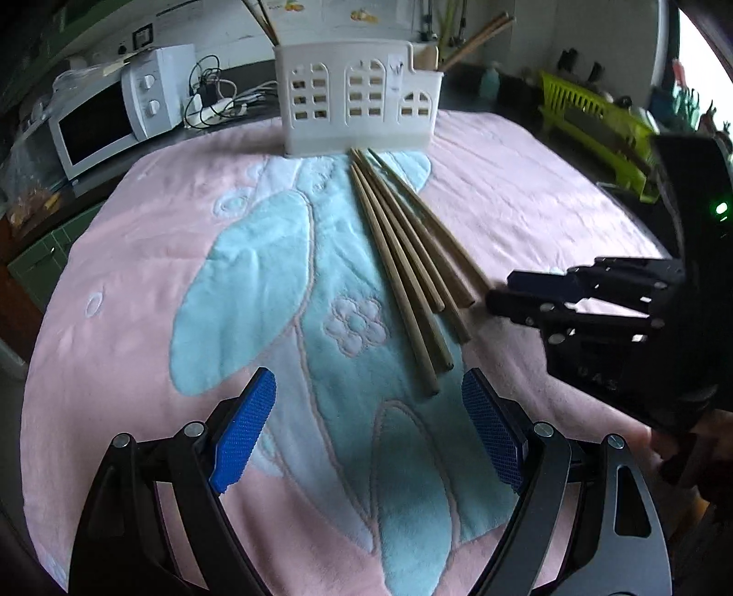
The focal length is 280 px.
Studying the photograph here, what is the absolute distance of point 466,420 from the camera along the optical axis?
0.13 m

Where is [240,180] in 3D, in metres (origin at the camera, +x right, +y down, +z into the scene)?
(-0.143, -0.128, 0.270)

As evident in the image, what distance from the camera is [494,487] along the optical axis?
10.7 cm

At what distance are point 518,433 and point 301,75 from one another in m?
0.34

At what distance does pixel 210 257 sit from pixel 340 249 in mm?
103

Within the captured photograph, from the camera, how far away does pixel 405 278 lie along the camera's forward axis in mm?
184

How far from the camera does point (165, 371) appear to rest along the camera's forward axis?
13.4cm

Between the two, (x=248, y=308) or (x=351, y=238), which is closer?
(x=248, y=308)

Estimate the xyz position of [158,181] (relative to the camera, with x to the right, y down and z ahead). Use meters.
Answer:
(-0.294, -0.160, 0.287)

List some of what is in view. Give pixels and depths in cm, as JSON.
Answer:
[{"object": "lime-green rack", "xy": [563, 93], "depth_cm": 48.0}]

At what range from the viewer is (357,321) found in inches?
6.56

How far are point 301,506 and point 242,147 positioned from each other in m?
0.42

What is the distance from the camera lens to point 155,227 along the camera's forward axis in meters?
0.22

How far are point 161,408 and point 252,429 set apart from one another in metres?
0.09

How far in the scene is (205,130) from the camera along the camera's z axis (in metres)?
0.48

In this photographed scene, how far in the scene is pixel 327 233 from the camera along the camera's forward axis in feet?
0.70

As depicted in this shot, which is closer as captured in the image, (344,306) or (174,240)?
(344,306)

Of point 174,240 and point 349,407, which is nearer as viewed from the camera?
point 349,407
